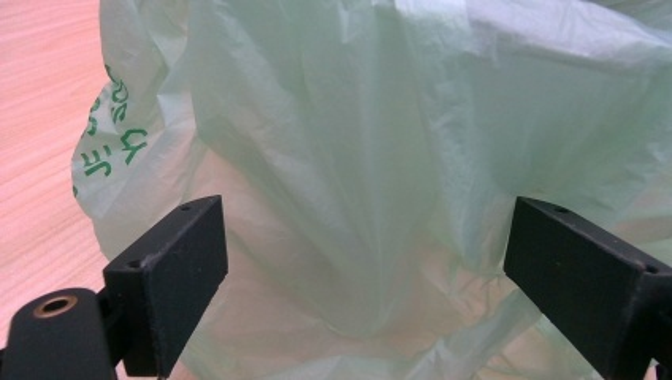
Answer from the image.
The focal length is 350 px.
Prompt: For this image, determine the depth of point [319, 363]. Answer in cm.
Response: That's 10.7 cm.

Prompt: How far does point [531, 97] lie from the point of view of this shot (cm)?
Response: I'd estimate 6.3 cm.

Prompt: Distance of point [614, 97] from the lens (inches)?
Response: The camera is 2.4 in from point [614, 97].

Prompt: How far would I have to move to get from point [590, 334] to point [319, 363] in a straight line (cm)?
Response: I get 7.3 cm.

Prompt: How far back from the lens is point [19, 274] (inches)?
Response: 6.5 in or so.

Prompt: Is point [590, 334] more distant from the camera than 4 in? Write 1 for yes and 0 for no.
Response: 0

